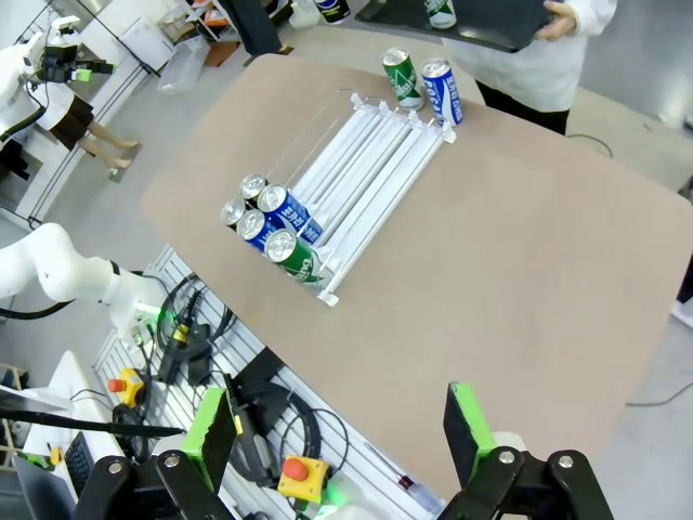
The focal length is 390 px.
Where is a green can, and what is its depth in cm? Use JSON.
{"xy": [287, 249], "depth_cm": 54.6}
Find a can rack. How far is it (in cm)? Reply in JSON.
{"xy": [354, 183], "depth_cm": 71.6}
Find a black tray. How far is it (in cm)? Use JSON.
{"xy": [496, 24], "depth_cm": 59.1}
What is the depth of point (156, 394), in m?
0.922
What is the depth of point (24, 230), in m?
3.465
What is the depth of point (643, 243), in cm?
48.3
